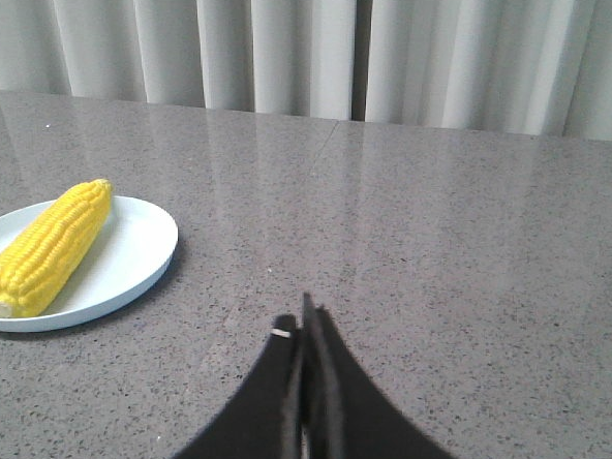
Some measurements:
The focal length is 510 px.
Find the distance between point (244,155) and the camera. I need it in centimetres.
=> ~65.8 cm
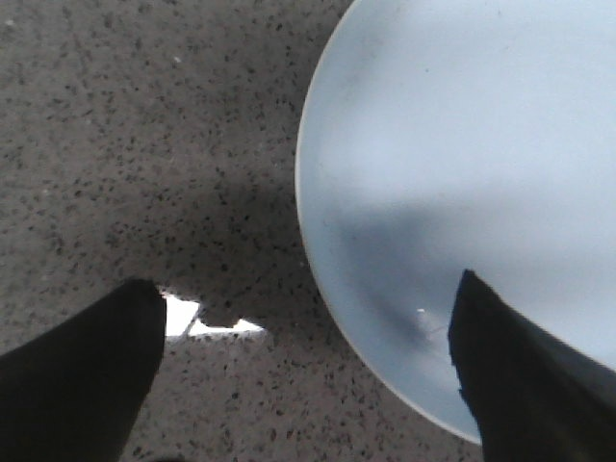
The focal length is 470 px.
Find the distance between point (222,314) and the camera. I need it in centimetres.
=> ~17.4 cm
